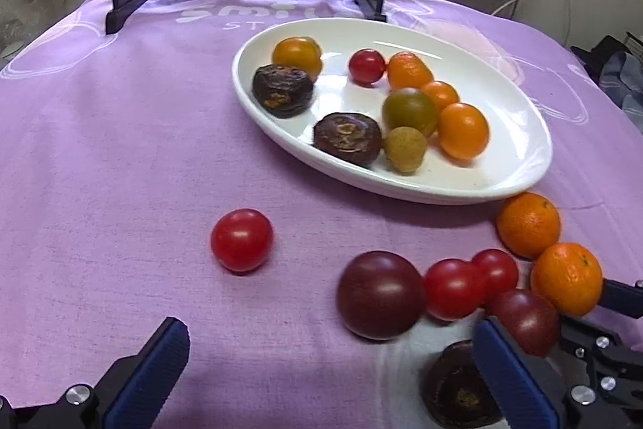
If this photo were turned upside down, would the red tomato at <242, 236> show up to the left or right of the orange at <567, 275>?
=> right
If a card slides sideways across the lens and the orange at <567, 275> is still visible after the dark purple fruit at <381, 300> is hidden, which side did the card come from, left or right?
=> left
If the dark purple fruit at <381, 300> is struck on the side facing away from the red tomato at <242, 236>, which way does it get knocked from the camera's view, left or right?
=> left
